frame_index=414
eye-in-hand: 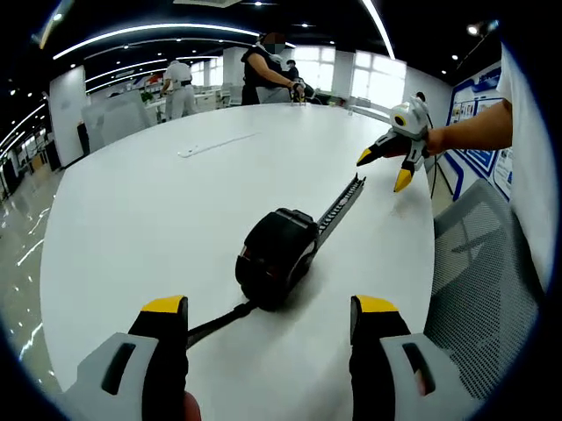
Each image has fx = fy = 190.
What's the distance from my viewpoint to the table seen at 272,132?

63 centimetres

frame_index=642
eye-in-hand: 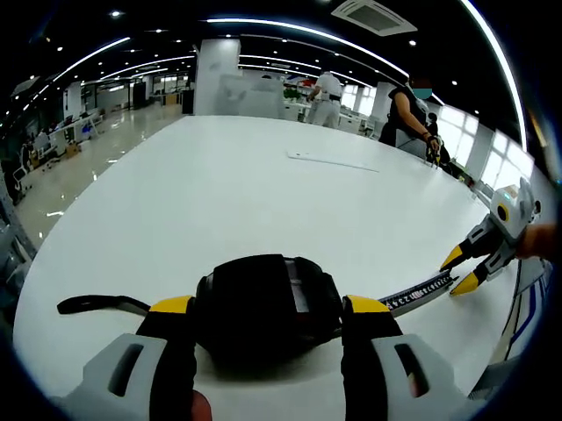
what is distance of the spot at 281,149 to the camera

49 centimetres

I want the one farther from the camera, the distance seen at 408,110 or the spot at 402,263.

the distance seen at 408,110

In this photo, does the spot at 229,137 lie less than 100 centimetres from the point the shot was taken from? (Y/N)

Y

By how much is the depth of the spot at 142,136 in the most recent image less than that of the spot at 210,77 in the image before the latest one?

214 centimetres

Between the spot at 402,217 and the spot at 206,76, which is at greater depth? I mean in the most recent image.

the spot at 206,76

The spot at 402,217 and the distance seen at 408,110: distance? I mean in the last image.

129 centimetres

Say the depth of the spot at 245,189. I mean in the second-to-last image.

33 centimetres

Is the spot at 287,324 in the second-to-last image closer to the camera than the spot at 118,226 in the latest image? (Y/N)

Y

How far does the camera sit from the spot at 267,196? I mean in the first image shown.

31 centimetres

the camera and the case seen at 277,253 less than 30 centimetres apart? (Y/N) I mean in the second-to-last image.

Y

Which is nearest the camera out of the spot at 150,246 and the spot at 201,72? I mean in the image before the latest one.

the spot at 150,246

